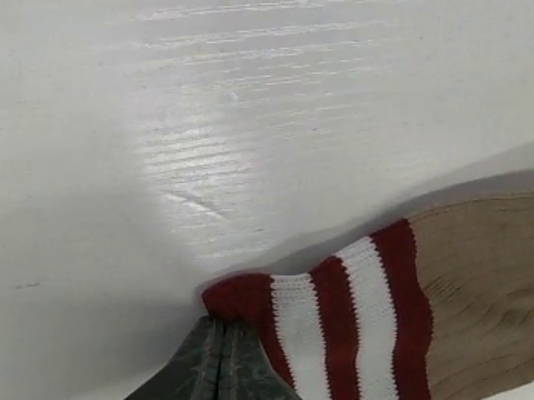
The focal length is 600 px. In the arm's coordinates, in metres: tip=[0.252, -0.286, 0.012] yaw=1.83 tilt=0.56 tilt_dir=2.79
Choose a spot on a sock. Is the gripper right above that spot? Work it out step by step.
Sock: at (479, 296)
Spot straight below the gripper: (222, 326)
Error right in the image ≈ 0.072 m
Error up in the image ≈ -0.002 m
Image right, in the arm's axes = (cos(yaw), sin(yaw)) = (cos(1.83), sin(1.83)) = (-0.256, 0.967)
Image up, in the arm's axes = (-sin(yaw), cos(yaw)) = (-0.967, -0.256)
Move = error right × image right + error up × image up = 0.072 × (-0.256, 0.967) + (-0.002) × (-0.967, -0.256) = (-0.016, 0.070) m
New position = tip + move = (0.252, -0.286) + (-0.016, 0.070) = (0.236, -0.216) m
Distance to move = √((-0.016)² + 0.070²) = 0.072 m
Lined up (within 0.02 m)? 0.072 ≥ 0.02, so no
